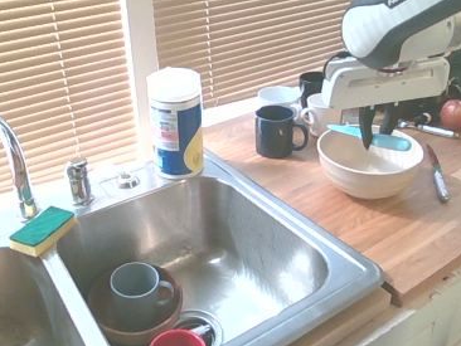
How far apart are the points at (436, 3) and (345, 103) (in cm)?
30.2
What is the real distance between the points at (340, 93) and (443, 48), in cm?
18.4
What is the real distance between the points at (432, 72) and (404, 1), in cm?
28.8
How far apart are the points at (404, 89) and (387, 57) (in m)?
0.223
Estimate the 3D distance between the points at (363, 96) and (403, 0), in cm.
26.7
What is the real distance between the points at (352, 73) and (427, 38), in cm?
16.9
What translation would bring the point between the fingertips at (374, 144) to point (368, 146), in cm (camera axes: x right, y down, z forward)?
-1.6, 0.3, -1.3
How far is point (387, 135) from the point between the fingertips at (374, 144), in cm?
3.0
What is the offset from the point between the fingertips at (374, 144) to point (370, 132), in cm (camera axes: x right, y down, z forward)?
-1.7, -2.1, -2.8
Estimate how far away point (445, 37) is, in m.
0.615
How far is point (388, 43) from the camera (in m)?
0.586
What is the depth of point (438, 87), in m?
0.802
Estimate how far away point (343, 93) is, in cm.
78.6
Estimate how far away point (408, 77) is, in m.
0.788
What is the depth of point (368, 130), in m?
0.840
